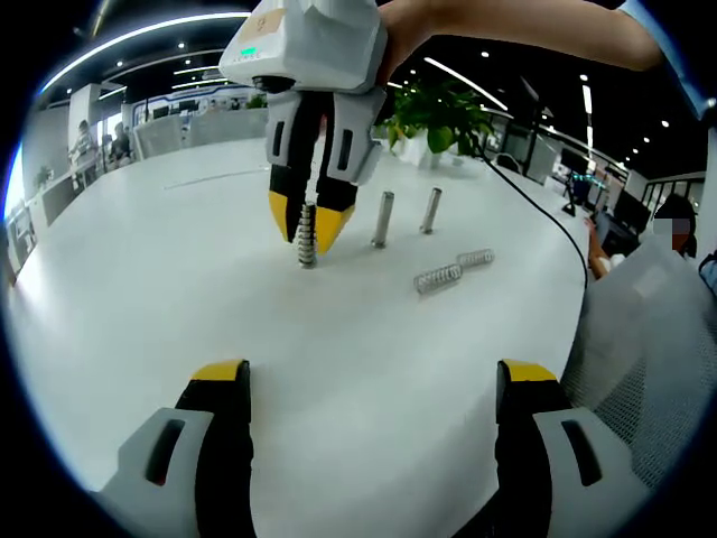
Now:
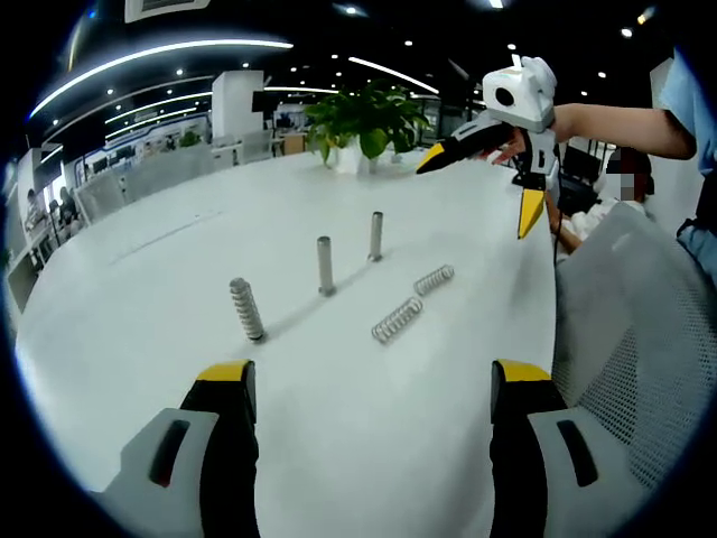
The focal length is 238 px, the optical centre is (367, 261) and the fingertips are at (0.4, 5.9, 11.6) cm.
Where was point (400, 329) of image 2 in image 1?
[439, 287]
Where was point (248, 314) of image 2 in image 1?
[308, 235]
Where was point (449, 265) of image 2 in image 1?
[492, 250]
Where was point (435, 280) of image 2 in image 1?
[476, 259]
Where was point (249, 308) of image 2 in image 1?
[311, 231]
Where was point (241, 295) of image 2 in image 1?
[310, 214]
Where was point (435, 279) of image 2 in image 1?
[476, 258]
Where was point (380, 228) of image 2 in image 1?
[436, 204]
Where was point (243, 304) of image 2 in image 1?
[309, 225]
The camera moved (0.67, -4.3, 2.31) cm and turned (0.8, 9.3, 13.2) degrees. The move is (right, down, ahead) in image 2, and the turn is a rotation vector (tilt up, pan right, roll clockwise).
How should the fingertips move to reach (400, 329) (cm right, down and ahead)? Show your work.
Same point in image 1: (439, 287)
Lens distortion: small
Without the rotation = (439, 287) rotated by (-0.8, -9.3, -13.2) degrees = (403, 277)
Parallax in y = 277 − 329 = -52 px
Pixels from centre = 277 − 261 = 16 px
Depth = (focal length × move down − pixels from centre × move ahead) ÷ parallax = (238 × (-4.3) − 16 × 2.31) ÷ (-52) = (-1023.4 − 36.96) ÷ (-52) = -1060.36 ÷ (-52) = 20.4 cm
Right of the camera ≈ 3.0 cm
Down from the camera ≈ 6.0 cm
From the fingertips = (right, down, depth) − fingertips = (3.0, 6.0, 20.4) − (0.4, 5.9, 11.6) = (2.6, 0.1, 8.8) cm
Between the fingers? no
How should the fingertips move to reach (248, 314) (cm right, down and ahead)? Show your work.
Same point in image 1: (308, 235)
Lens distortion: too large to triangulate
Estimated depth ≈ 15.8 cm
Right of the camera ≈ -8.9 cm
Down from the camera ≈ 3.9 cm
From the fingertips = (right, down, depth) − fingertips = (-8.9, 3.9, 15.8) − (0.4, 5.9, 11.6) = (-9.3, -2.0, 4.2) cm
Between the fingers? no
